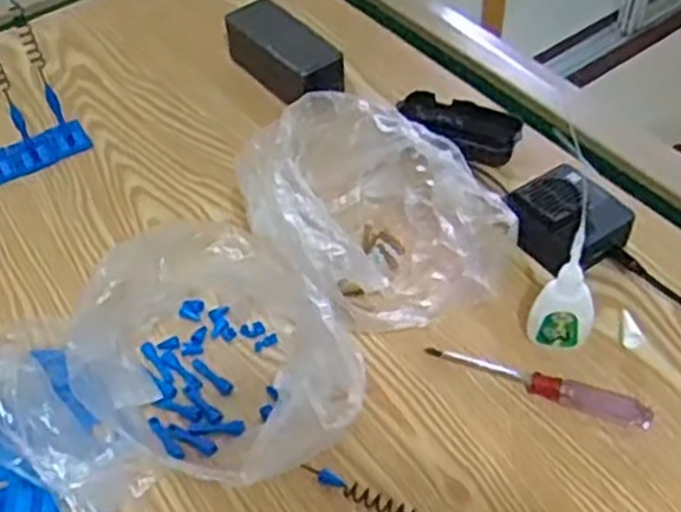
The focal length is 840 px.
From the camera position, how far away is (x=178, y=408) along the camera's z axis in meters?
0.577

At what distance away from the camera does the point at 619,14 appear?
2.124m

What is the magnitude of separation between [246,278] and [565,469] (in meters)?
0.260

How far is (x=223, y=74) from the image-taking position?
0.816 m

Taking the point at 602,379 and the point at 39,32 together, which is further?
the point at 39,32

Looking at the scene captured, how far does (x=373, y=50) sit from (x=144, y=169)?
272 millimetres

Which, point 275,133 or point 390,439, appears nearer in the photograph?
point 390,439

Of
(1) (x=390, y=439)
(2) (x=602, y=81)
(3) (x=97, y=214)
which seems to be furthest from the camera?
(2) (x=602, y=81)

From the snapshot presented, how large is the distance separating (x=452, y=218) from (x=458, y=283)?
0.192 ft

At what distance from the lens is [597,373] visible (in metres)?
0.587

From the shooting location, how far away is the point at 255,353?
24.03 inches

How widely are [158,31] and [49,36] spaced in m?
0.119

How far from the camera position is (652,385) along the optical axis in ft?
1.901

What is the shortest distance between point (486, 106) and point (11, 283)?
1.443ft

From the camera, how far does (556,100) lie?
0.800 m

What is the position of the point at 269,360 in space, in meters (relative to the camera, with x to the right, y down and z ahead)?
(-0.051, 0.075, 0.604)

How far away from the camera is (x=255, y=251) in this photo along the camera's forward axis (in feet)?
2.062

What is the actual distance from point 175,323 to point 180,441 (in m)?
0.102

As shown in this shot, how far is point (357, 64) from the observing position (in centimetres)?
84.5

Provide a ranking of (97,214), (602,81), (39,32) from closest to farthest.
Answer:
1. (97,214)
2. (39,32)
3. (602,81)

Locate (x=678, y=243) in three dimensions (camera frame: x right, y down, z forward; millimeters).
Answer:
(266, -10, 671)

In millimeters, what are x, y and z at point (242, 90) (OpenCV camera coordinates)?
(-93, -156, 795)
